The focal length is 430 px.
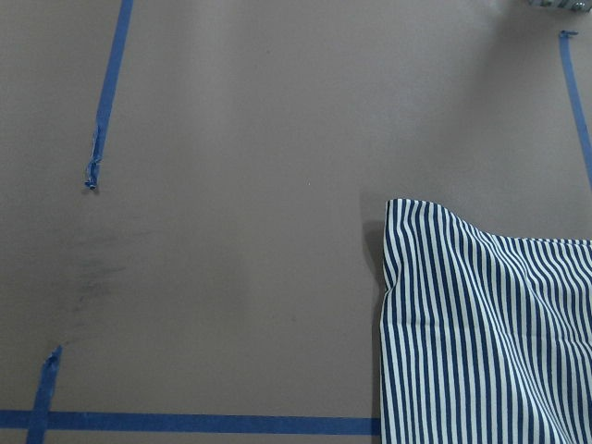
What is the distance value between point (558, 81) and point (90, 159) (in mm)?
404

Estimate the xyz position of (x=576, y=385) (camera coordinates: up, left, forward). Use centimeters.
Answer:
(-11.2, -19.5, 29.7)

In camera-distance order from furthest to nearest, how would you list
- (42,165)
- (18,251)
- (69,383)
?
(42,165)
(18,251)
(69,383)

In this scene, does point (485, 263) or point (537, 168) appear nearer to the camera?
point (485, 263)

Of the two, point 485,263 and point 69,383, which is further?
point 485,263

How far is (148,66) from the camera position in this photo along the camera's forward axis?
34.6 centimetres

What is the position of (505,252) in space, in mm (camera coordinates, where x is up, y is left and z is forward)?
(-21, -157, 323)

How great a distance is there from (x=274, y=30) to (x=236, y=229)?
186mm

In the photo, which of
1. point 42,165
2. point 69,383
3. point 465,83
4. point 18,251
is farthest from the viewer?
point 465,83

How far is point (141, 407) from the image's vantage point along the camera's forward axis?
0.262 m

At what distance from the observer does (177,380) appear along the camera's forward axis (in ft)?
0.884

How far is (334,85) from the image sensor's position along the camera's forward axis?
1.184ft

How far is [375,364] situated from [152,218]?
183 mm

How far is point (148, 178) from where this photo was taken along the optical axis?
31.3 cm

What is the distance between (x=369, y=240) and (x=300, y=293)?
0.218 feet

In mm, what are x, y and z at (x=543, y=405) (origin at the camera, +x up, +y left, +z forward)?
(-119, -162, 281)

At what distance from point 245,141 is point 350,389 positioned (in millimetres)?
195

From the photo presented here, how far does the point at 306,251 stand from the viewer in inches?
12.15

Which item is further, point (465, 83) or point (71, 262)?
point (465, 83)

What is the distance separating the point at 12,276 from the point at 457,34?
41.0 centimetres

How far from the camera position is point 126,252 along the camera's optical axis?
0.962ft

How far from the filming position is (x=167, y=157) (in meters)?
0.321

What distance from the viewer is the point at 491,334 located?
0.290m
